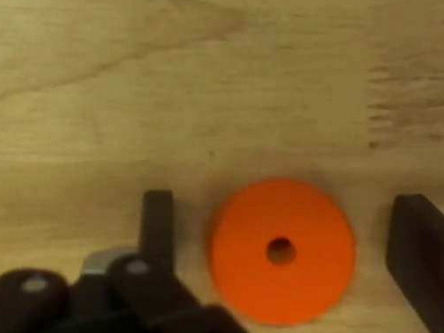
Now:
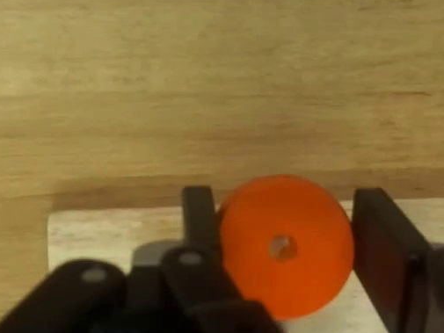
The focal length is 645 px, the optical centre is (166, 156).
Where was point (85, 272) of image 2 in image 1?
on the gripper
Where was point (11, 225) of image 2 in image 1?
out of view
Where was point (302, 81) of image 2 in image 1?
out of view
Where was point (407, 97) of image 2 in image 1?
out of view
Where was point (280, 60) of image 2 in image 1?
out of view
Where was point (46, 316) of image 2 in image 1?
on the gripper
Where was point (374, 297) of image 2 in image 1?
on the gripper
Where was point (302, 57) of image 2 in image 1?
out of view
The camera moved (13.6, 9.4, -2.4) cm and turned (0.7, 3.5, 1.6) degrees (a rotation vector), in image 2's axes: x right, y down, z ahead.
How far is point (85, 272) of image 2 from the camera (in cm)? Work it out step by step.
Same point in image 1: it moves with the camera, so can't triangulate
Depth by eye ≈ 11.8 cm
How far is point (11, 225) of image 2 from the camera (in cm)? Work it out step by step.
Same point in image 1: out of view, so can't triangulate
Depth by eye ≈ 20.0 cm
